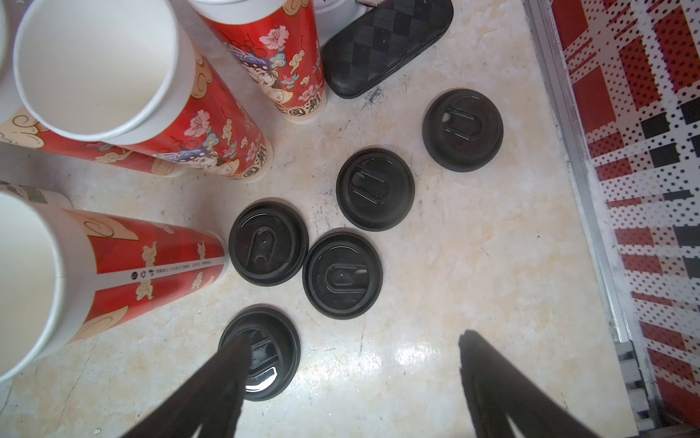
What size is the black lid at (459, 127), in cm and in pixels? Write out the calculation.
Real size: about 8.7 cm
Edge pixels: (434, 102), (491, 159)
Apparent size = sqrt((491 - 434)^2 + (159 - 102)^2) = 81 px
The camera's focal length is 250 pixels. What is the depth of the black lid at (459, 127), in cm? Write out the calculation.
Distance from the camera = focal length * real size / apparent size = 250 * 8.7 / 81 = 26.9 cm
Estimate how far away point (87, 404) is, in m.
0.274
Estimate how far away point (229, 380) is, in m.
0.084
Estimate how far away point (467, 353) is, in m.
0.093
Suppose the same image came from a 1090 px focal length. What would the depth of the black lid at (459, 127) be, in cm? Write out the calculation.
Distance from the camera = focal length * real size / apparent size = 1090 * 8.7 / 81 = 117.1 cm
